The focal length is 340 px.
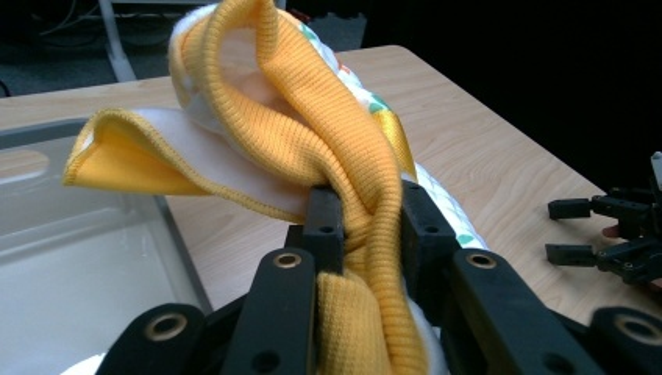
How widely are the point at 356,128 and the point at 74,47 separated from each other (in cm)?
192.7

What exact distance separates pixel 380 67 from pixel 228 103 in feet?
1.707

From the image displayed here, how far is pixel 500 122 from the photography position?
0.532 m

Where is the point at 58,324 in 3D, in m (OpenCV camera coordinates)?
(-0.177, 0.088, 0.218)

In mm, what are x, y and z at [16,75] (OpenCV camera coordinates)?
(-1224, -436, 1310)

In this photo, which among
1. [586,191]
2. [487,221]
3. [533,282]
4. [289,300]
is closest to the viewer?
[289,300]

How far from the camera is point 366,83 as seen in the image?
52.0cm

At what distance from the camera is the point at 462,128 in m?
0.495

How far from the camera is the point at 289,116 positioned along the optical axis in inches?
4.16

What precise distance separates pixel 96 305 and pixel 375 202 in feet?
0.763

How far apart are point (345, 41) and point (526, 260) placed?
206.7 centimetres

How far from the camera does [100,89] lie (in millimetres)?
380

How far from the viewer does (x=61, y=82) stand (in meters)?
1.346

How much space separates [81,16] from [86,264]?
6.021 feet

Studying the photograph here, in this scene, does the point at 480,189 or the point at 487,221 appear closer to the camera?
the point at 487,221

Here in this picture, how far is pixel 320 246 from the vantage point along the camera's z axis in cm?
7.9

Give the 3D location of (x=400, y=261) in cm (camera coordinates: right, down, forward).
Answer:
(1.8, 1.9, 8.7)

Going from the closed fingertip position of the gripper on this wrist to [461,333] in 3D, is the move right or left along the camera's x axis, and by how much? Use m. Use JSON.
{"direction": "right", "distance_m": 0.017}

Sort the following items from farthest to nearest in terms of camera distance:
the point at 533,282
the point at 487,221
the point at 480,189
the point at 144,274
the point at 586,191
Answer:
the point at 586,191, the point at 480,189, the point at 487,221, the point at 533,282, the point at 144,274

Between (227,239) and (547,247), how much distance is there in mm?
317

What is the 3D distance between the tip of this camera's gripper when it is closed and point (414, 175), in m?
0.025

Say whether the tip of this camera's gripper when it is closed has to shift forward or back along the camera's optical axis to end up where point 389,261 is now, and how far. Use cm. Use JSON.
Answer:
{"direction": "back", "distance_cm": 2.8}

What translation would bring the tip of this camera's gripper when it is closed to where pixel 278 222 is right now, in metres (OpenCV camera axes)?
(-0.058, 0.025, 0.201)

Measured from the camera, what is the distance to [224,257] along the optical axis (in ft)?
0.917

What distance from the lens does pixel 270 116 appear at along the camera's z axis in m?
0.098

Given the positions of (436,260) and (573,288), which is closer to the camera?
(436,260)
